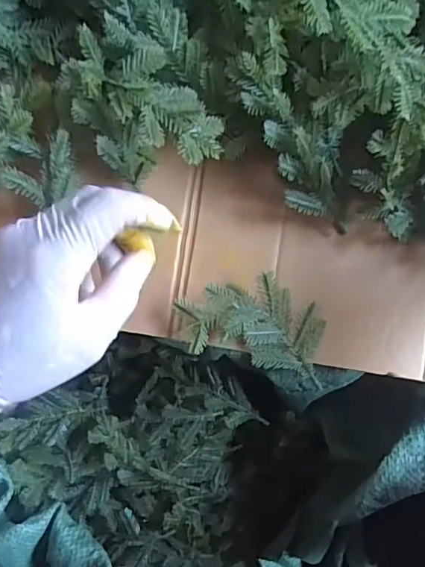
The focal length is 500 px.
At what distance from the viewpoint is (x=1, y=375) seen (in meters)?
0.24

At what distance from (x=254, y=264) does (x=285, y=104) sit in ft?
0.34

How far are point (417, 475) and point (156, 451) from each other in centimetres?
25.2

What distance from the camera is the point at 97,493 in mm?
466

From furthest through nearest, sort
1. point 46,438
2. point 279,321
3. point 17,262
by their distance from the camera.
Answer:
1. point 46,438
2. point 279,321
3. point 17,262

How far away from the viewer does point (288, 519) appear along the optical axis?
20.00 inches

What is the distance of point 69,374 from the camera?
9.99 inches

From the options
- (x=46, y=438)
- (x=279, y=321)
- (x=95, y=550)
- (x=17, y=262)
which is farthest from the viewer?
(x=46, y=438)

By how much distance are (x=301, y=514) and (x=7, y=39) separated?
18.66 inches

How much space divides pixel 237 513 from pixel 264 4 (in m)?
0.46

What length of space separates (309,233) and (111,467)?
0.874 ft

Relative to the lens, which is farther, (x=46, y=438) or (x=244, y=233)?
(x=46, y=438)

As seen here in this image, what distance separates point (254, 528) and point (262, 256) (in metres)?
0.33

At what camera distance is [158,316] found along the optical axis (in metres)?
0.34

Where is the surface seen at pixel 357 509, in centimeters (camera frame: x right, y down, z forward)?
(12.7, 19.7, 40.5)

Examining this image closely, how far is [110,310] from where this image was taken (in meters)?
0.26

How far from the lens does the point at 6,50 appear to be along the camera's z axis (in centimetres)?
33.8

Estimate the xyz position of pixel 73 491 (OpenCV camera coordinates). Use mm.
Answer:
(-136, 202, 465)

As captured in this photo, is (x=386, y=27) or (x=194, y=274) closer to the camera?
(x=386, y=27)

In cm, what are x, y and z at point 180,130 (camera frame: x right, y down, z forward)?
(-1.8, -8.5, 30.6)

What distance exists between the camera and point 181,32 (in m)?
0.32

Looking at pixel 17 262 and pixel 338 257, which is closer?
pixel 17 262

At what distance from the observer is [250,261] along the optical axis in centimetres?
36.1
